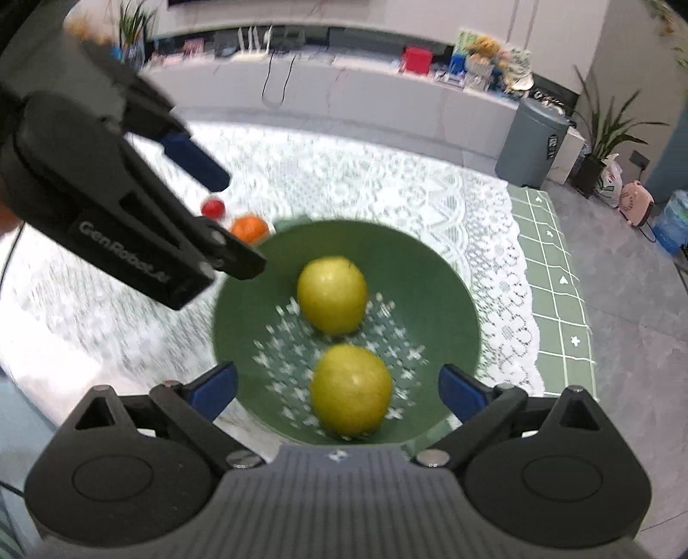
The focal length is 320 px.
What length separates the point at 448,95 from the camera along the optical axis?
1.248 m

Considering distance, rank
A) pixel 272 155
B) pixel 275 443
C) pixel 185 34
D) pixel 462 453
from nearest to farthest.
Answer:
pixel 462 453, pixel 275 443, pixel 272 155, pixel 185 34

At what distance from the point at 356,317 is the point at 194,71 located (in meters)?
1.860

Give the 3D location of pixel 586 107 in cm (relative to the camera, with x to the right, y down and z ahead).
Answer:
(135.5, -100.0, 115.5)

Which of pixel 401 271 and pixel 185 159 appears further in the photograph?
pixel 401 271

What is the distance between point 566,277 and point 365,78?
4.433 feet

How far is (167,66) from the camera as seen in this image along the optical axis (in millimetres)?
1360

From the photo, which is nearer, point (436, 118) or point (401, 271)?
point (401, 271)

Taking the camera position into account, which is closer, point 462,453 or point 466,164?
point 462,453

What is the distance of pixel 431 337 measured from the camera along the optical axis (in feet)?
0.937

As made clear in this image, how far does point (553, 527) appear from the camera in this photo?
32 millimetres

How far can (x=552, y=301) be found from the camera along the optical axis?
355 millimetres

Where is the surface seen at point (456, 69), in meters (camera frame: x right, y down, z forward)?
(0.606, -1.140, 1.308)

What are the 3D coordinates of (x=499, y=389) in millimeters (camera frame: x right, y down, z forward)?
(54, 34, 96)

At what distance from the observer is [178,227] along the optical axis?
0.345 ft

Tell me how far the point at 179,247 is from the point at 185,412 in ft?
0.163

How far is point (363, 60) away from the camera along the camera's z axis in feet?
4.463

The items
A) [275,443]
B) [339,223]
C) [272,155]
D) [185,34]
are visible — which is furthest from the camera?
[185,34]

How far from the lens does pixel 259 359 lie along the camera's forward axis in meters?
0.278

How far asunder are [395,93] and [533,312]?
1.367 meters

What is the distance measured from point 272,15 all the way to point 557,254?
184.5cm

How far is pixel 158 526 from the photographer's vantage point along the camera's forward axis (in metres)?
0.032

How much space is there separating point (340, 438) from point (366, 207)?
30.3 centimetres
